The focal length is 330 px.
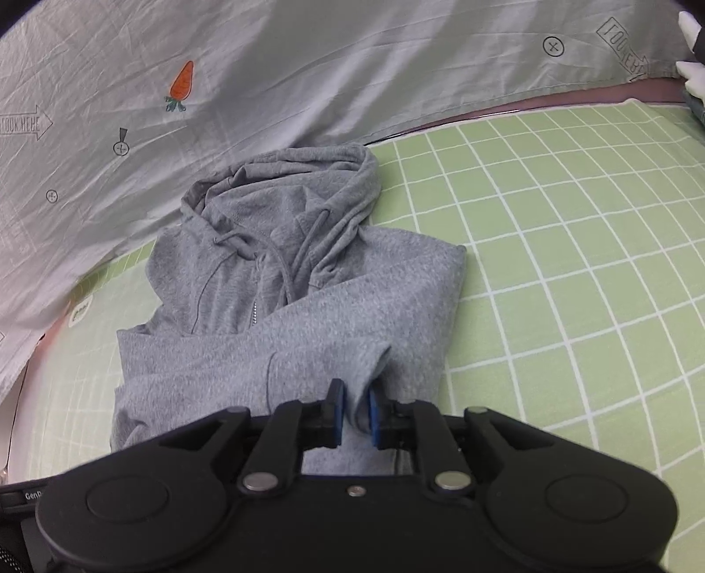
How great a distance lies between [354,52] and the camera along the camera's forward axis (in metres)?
0.285

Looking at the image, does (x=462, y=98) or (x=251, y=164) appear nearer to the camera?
(x=462, y=98)

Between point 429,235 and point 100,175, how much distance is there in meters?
0.491

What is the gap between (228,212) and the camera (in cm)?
30.4

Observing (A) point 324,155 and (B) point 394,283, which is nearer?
(B) point 394,283

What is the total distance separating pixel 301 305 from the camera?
0.688 feet

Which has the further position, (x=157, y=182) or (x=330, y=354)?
(x=157, y=182)

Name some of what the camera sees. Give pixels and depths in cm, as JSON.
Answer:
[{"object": "hoodie", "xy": [309, 300], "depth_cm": 21.0}]

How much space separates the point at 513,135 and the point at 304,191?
0.228m

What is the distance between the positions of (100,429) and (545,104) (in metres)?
0.649

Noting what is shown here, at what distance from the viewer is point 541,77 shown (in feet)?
0.900

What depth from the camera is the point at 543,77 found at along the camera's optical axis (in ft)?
0.897

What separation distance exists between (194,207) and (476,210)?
0.333m

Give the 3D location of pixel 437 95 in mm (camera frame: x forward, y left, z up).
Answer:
(314, -89, 242)

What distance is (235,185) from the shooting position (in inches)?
14.64

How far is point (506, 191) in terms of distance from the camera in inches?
9.73

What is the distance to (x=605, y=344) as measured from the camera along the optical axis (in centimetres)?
15.6

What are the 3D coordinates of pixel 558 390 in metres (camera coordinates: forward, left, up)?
(0.155, -0.111, -0.047)
